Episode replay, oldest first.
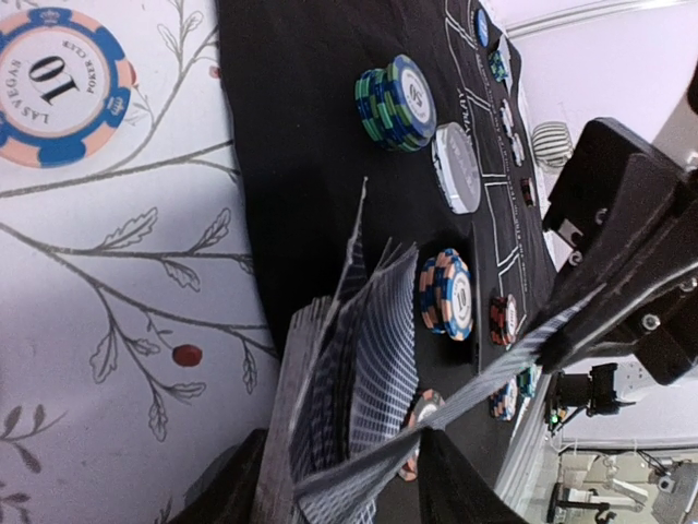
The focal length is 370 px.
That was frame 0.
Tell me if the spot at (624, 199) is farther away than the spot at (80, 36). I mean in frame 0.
yes
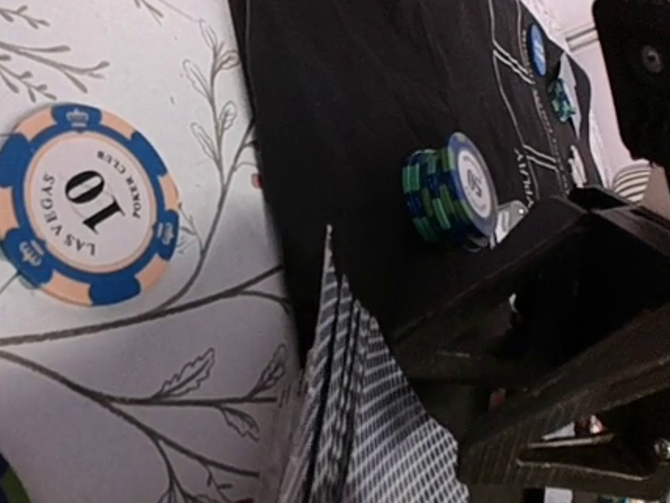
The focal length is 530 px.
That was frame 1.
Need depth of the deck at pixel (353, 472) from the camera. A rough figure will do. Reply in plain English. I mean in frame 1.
Somewhere near 12 centimetres.
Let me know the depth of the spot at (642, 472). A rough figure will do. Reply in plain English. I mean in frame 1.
Estimated at 13 centimetres.
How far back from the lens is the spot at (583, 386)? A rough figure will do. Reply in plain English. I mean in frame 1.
I'd estimate 11 centimetres.
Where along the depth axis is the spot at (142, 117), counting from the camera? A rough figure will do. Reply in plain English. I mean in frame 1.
Around 11 centimetres.
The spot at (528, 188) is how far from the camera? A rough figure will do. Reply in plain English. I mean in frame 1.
Maybe 31 centimetres.
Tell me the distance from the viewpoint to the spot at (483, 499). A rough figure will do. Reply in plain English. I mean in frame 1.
Somewhere near 18 centimetres.
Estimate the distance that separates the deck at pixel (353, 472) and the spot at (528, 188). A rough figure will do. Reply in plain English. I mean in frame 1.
It's about 25 centimetres.
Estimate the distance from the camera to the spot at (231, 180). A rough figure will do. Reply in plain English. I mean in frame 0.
It's 10 centimetres away.
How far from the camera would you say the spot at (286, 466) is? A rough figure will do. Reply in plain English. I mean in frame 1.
Its depth is about 11 centimetres.
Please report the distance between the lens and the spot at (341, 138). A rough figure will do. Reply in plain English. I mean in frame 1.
It's 16 centimetres away.
